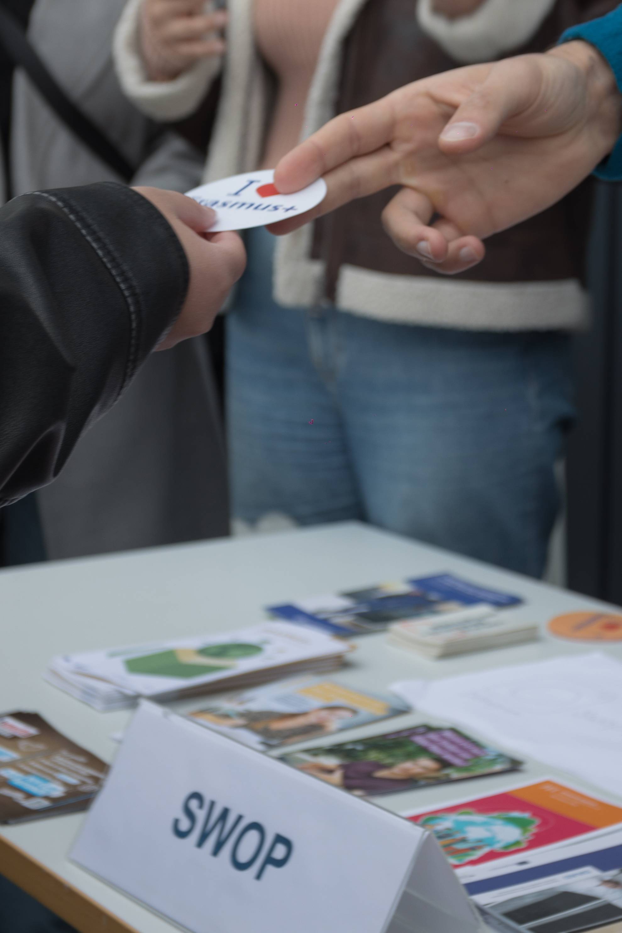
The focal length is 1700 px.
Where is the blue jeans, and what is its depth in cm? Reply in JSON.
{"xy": [395, 424], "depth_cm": 200.9}
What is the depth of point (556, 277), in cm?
194.6
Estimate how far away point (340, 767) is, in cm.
136.0
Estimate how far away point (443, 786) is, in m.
1.341
